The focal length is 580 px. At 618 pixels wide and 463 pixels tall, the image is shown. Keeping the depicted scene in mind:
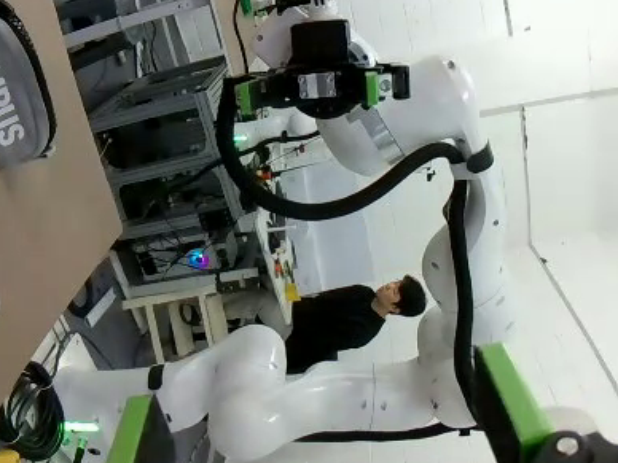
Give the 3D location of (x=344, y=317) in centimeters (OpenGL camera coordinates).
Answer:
(15.4, -36.7, -244.6)

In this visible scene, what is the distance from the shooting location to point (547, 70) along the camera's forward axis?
10.275 feet

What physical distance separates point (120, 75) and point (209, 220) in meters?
0.93

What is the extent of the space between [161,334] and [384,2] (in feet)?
7.23

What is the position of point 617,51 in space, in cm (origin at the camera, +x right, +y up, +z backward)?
(185.5, 106.4, -301.0)

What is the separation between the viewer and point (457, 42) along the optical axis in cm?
314.6

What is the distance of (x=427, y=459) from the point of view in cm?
230.3

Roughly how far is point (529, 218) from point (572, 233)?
324 mm

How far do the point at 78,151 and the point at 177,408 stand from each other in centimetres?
43.6

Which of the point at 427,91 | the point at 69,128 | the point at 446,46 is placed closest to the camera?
the point at 427,91

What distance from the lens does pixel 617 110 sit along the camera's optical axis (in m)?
3.15

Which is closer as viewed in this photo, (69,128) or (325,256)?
(69,128)

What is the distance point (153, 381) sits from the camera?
0.86 meters

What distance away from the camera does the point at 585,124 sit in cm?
322.3

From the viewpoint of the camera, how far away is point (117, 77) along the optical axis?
276.5 centimetres

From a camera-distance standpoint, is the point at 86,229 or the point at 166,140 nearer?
the point at 86,229

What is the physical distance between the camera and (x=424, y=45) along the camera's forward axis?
3182 millimetres

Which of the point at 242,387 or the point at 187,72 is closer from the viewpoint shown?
the point at 242,387

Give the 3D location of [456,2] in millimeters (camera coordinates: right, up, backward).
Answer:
(850, 1304, -3052)

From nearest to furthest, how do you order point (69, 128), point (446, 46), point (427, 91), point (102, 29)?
point (427, 91) < point (69, 128) < point (102, 29) < point (446, 46)

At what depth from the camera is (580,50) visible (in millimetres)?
3050

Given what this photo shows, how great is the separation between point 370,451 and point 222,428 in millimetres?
1792

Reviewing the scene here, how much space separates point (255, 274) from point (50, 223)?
1846 millimetres
